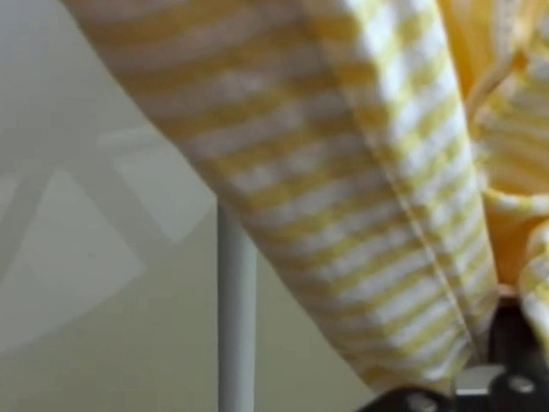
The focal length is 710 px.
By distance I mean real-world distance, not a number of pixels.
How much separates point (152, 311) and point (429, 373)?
4.891ft

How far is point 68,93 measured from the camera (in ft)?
4.80

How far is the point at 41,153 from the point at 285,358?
0.71 meters

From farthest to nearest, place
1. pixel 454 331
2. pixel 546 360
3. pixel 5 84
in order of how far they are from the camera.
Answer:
pixel 5 84
pixel 454 331
pixel 546 360

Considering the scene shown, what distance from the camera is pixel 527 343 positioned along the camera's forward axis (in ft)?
0.45

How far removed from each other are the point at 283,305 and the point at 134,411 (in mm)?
404

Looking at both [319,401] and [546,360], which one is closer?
[546,360]

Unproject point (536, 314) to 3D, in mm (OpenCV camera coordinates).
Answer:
(56, 23, 143)

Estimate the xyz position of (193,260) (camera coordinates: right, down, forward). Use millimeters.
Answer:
(-172, 123, 1610)

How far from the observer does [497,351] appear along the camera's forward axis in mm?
141

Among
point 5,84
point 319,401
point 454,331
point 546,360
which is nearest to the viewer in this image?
point 546,360

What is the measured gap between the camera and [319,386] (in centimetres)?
179.2

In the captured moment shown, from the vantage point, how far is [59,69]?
4.758 ft

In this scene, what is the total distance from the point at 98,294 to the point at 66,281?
0.228 feet

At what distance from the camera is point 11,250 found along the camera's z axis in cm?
149.1

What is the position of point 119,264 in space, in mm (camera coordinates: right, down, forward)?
(-316, 126, 1560)

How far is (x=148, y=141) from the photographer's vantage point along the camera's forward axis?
5.014 feet

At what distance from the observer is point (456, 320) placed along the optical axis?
152 millimetres

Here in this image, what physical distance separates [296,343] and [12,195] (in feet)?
2.30

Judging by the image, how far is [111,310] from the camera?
157.6 cm

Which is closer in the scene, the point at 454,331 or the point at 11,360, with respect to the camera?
the point at 454,331

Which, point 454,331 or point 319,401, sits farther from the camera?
point 319,401

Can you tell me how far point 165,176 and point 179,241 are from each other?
146 millimetres
